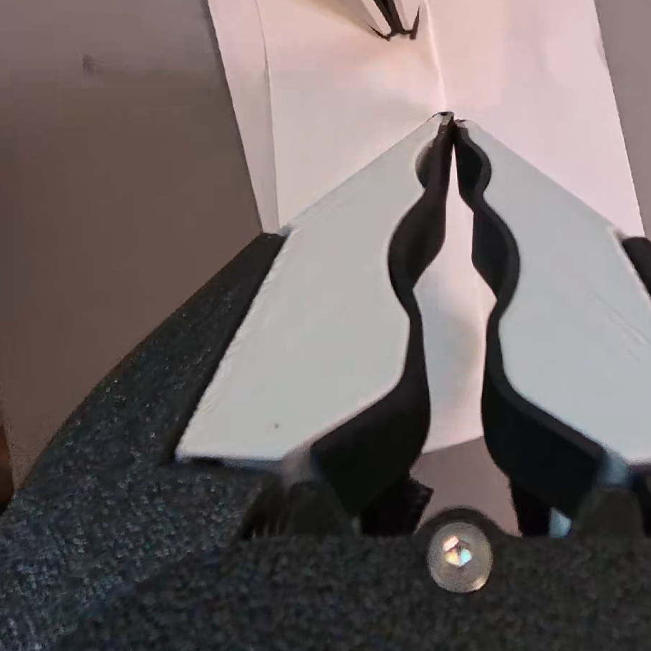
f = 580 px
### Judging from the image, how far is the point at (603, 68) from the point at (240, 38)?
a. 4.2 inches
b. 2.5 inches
a

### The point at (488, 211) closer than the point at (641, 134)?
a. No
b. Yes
b

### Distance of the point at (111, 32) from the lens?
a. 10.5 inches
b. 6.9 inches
b

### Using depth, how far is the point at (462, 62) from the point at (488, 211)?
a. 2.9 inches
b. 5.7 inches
a

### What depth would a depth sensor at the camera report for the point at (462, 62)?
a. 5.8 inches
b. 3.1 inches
a

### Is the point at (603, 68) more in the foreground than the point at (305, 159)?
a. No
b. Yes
b

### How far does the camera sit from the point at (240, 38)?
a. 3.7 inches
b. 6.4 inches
b

